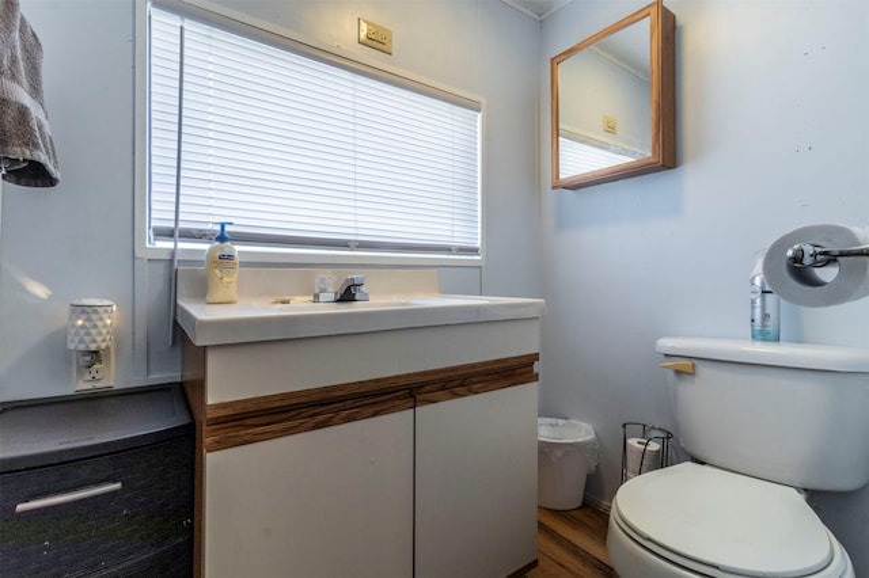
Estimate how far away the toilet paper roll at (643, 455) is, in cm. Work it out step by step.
Endpoints: (629, 437), (629, 478)
Actual size ≈ 14.2 cm
Size in the image = 478 - 437 = 41 px
Focal length ≈ 430 px
Distance = focal length · actual size / size in the image = 430 · 14.2 / 41 = 148.9 cm
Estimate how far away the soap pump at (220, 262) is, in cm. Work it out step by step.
Endpoints: (222, 221), (222, 303)
Actual size ≈ 21.4 cm
Size in the image = 303 - 221 = 82 px
Distance = focal length · actual size / size in the image = 430 · 21.4 / 82 = 112.2 cm
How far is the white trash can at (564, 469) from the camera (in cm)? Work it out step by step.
Endpoints: (567, 418), (567, 510)
Actual size ≈ 36.1 cm
Size in the image = 510 - 418 = 92 px
Distance = focal length · actual size / size in the image = 430 · 36.1 / 92 = 168.7 cm
